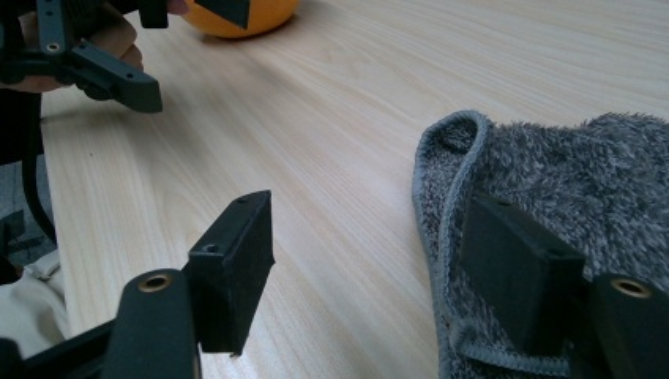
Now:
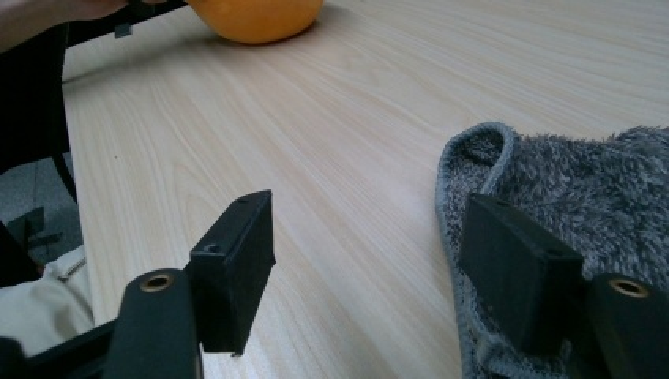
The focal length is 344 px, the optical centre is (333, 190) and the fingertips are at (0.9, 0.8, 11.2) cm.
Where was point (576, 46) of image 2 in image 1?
[552, 36]
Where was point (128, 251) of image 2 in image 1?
[104, 249]
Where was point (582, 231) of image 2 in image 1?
[555, 216]
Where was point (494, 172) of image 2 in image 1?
[467, 160]
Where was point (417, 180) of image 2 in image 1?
[394, 170]
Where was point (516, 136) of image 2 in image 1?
[490, 124]
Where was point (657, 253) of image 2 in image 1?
[624, 235]
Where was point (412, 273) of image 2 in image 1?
[391, 263]
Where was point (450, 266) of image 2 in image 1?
[426, 254]
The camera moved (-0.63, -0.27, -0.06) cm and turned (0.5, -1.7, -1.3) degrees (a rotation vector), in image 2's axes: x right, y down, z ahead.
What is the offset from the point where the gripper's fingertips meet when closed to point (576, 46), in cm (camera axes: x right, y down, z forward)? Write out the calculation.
In image 1: (552, 36)
Lens distortion: small
With the camera's turn undone = (552, 36) rotated by (-0.5, 1.7, 1.3) degrees = (569, 42)
Shift in x = 569 − 576 = -7 px, too small to triangulate
Depth by eye ≈ 26.8 cm
Right of the camera ≈ 19.2 cm
Down from the camera ≈ -11.4 cm
From the fingertips = (right, down, depth) − fingertips = (19.2, -11.4, 26.8) − (0.9, 0.8, 11.2) = (18.3, -12.2, 15.6) cm
Would the fingertips close on that exact spot? no
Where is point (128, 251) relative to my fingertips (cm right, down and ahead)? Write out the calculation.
In image 1: (104, 249)
Lens distortion: small
With the camera's turn undone = (104, 249) rotated by (-0.5, 1.7, 1.3) degrees = (117, 246)
Shift in x = 117 − 128 = -11 px
Pixels from centre = 117 − 333 = -216 px
Depth = (focal length × move right − pixels from centre × move ahead) ÷ shift = (344 × (-0.63) − (-216) × (-0.06)) ÷ (-11) = (-216.72 − 12.96) ÷ (-11) = -229.68 ÷ (-11) = 20.9 cm
Right of the camera ≈ -12.6 cm
Down from the camera ≈ 3.8 cm
From the fingertips = (right, down, depth) − fingertips = (-12.6, 3.8, 20.9) − (0.9, 0.8, 11.2) = (-13.5, 3.0, 9.7) cm
Would the fingertips close on that exact spot? no
